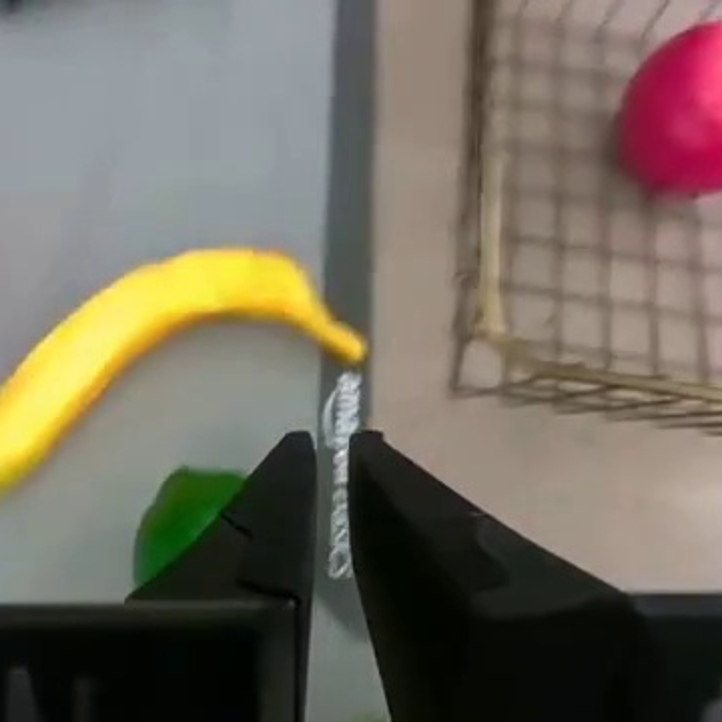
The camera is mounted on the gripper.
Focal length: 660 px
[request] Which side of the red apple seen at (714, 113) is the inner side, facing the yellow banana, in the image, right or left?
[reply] left
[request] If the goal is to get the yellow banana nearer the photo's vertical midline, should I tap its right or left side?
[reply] left
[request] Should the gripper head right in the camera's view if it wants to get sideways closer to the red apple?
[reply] yes
